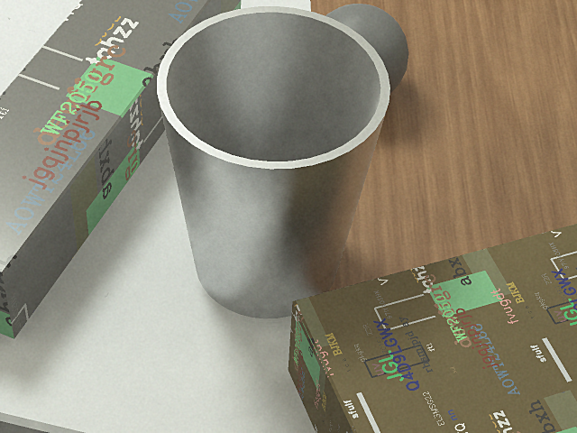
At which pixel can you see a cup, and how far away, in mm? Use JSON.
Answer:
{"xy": [270, 114], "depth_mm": 497}

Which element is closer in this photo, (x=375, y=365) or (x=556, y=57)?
(x=375, y=365)

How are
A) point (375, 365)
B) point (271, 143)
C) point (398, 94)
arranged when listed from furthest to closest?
point (398, 94) > point (271, 143) > point (375, 365)

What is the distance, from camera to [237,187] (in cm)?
43.3

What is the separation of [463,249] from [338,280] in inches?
1.94

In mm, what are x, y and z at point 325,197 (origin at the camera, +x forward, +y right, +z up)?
(442, 11, 6)

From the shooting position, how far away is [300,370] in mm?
465

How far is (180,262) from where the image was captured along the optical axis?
0.513 meters

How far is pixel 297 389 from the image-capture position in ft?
1.564

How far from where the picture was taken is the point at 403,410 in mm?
427

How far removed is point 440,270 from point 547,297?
0.035 meters

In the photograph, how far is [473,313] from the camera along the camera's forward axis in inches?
17.78

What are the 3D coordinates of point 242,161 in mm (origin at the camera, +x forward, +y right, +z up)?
(424, -14, 16)

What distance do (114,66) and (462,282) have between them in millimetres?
158

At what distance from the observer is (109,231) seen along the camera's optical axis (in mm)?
521

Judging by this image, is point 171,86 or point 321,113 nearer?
point 171,86

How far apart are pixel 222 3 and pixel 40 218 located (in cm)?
13.7

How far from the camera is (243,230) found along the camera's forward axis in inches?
17.81
